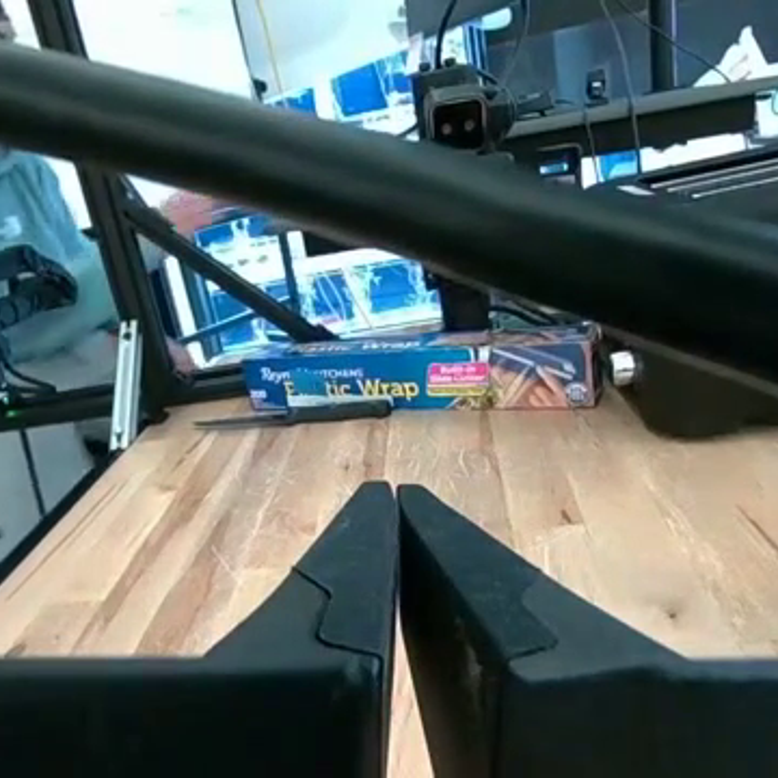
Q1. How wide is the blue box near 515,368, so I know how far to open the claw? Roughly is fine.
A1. 7 centimetres

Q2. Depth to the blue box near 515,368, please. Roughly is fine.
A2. 60 centimetres

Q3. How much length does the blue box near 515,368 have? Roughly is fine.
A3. 34 centimetres

